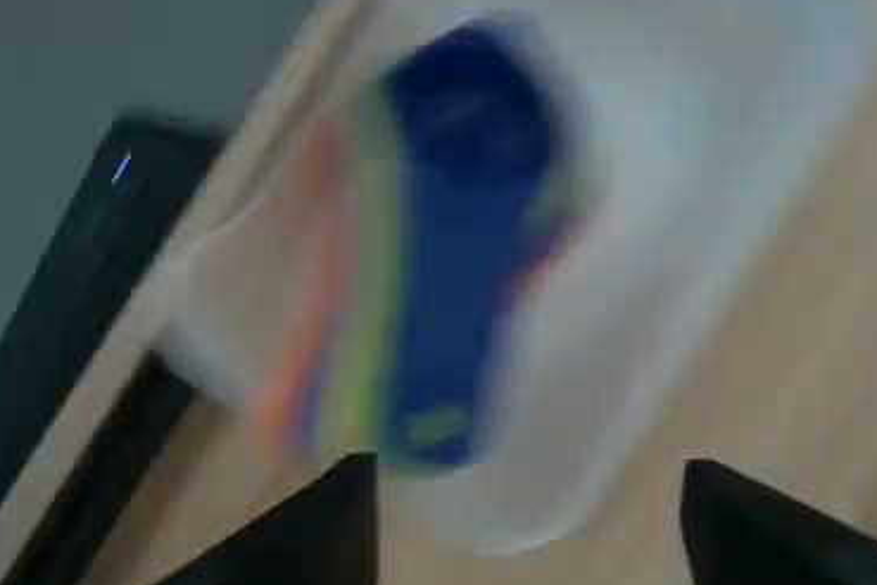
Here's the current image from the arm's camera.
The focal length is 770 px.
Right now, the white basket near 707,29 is 20.3 centimetres from the gripper tips.
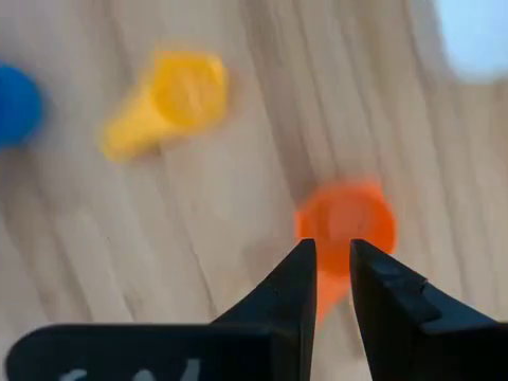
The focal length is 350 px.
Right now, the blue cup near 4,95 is 35.1 centimetres from the gripper tips.
